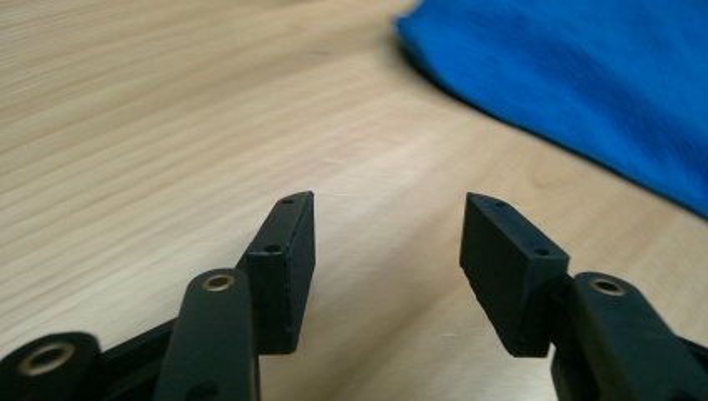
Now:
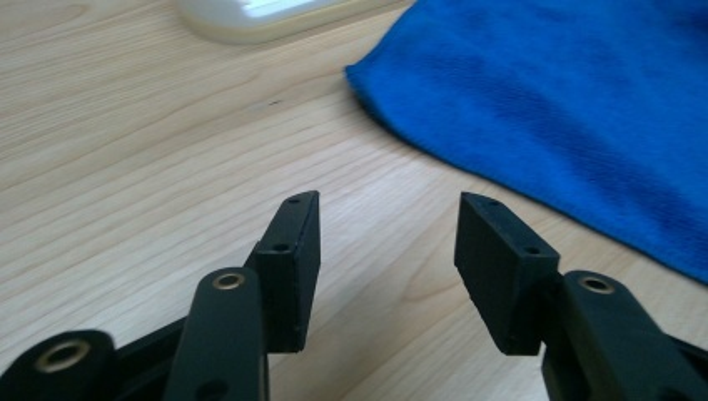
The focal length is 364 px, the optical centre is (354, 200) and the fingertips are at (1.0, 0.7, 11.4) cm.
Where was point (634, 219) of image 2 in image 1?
[675, 178]
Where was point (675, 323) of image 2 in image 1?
out of view
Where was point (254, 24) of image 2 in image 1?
out of view
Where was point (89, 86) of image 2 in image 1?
[141, 29]
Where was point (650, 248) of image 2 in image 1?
[693, 202]
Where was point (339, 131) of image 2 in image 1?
[386, 81]
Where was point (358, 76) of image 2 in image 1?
[409, 29]
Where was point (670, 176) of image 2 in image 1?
out of view
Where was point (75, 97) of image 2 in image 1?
[130, 40]
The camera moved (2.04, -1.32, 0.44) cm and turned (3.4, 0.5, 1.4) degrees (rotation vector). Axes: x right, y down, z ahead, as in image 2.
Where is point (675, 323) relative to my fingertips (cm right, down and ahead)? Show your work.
Same point in image 1: out of view, so can't triangulate
Depth ≈ 13.9 cm
Right of the camera = (x - centre x) * depth / focal length = (675 - 354) * 13.9 / 364 = 12.3 cm
Down from the camera = (y - centre y) * depth / focal length = (323 - 200) * 13.9 / 364 = 4.7 cm
From the fingertips = (right, down, depth) - fingertips = (12.3, 4.7, 13.9) - (1.0, 0.7, 11.4) = (11.3, 4.0, 2.5) cm
If I closed now, would that point be between the fingertips? no
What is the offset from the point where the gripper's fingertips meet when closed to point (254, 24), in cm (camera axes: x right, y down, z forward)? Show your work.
Same point in image 1: out of view, so can't triangulate
Depth ≈ 18.6 cm
Right of the camera = (x - centre x) * depth / focal length = (254 - 354) * 18.6 / 364 = -5.1 cm
Down from the camera = (y - centre y) * depth / focal length = (24 - 200) * 18.6 / 364 = -9.0 cm
From the fingertips = (right, down, depth) - fingertips = (-5.1, -9.0, 18.6) - (1.0, 0.7, 11.4) = (-6.1, -9.7, 7.2) cm
If I closed now, would that point be between the fingertips? no
